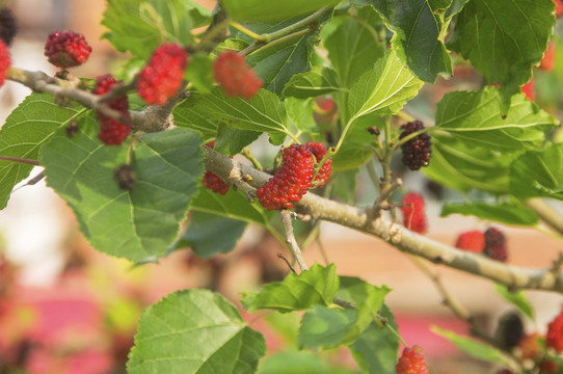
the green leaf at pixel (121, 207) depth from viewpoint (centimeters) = 35.7
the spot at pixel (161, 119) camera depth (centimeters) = 37.8
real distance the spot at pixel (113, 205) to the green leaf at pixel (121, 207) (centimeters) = 0.3
